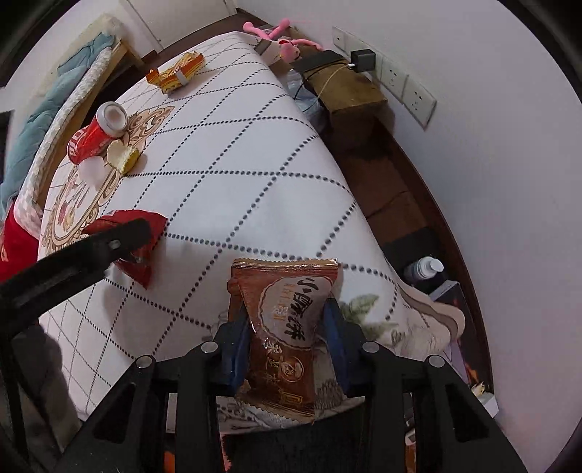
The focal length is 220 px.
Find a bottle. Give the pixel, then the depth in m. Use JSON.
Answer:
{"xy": [425, 269], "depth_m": 0.382}

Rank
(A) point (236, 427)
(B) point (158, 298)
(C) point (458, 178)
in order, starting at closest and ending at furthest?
(A) point (236, 427) → (B) point (158, 298) → (C) point (458, 178)

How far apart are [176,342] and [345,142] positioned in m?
0.61

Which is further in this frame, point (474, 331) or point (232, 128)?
point (474, 331)

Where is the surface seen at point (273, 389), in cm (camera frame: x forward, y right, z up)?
(8.8, -0.7, -6.5)

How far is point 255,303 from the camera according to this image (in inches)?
4.12

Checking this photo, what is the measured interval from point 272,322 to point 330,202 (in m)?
0.08

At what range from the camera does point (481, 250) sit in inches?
13.81

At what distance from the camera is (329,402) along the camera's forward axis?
0.369 feet

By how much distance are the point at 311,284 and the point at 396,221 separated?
514mm

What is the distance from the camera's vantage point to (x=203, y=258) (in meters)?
0.15

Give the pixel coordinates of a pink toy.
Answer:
(276, 32)

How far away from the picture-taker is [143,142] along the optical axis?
0.20 m

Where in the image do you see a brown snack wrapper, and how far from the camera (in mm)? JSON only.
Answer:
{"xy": [284, 327], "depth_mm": 97}

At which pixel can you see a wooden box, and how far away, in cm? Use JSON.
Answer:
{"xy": [346, 91], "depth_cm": 43.6}

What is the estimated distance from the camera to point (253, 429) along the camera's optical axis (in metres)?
0.11

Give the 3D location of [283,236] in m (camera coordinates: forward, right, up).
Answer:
(0.141, -0.004, 0.007)

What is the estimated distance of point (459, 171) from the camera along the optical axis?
0.34 m

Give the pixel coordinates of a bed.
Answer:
(47, 108)

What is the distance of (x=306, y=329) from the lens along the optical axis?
100 millimetres

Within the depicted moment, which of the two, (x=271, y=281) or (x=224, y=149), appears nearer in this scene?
(x=271, y=281)

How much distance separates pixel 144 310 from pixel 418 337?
0.675 ft
